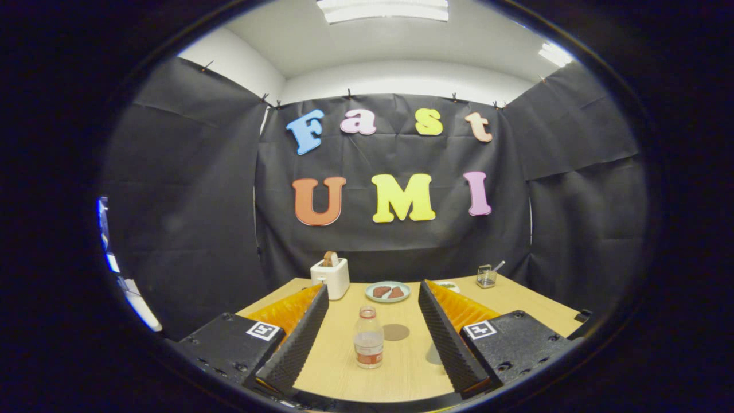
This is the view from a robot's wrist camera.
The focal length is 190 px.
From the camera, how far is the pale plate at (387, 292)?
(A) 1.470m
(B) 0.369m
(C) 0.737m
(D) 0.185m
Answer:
C
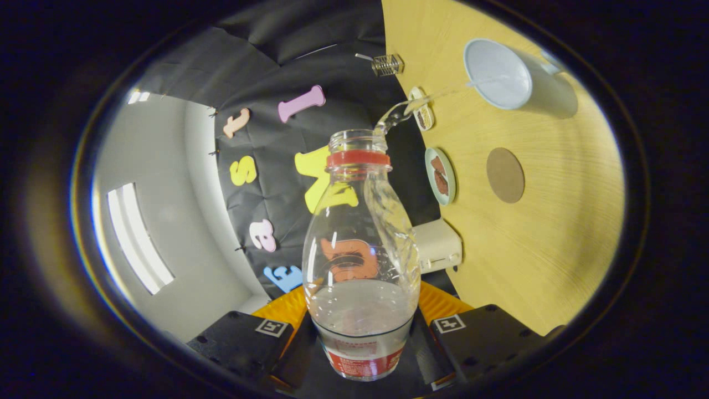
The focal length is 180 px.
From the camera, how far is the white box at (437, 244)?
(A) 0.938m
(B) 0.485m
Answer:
B
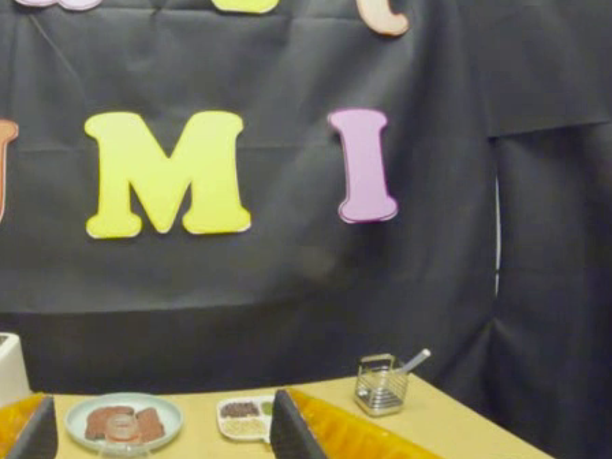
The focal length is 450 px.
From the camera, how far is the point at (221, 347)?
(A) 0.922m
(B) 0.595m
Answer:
A
